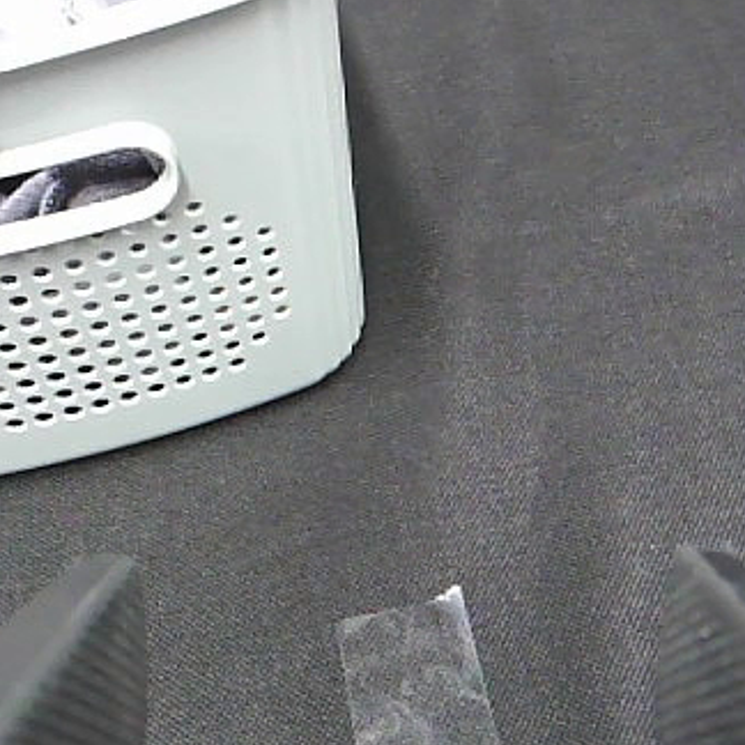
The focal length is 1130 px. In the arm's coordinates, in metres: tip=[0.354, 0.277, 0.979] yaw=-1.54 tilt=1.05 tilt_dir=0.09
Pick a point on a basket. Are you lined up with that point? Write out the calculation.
Basket: at (81, 320)
Spot straight below the gripper: below the image
Offset right in the image: about -0.115 m
Offset up in the image: about 0.189 m
Image right, in the arm's axes = (cos(yaw), sin(yaw)) = (cos(-1.54), sin(-1.54)) = (0.031, -1.000)
Image up, in the arm's axes = (-sin(yaw), cos(yaw)) = (1.000, 0.031)
Move = offset right * image right + offset up * image up = -0.115 * (0.031, -1.000) + 0.189 * (1.000, 0.031) = (0.185, 0.121) m
New position = tip + move = (0.354, 0.277) + (0.185, 0.121) = (0.539, 0.398) m
Length of the move = sqrt(0.185^2 + 0.121^2) = 0.221 m
Lined up (within 0.02 m)? 0.221 >= 0.02, so no
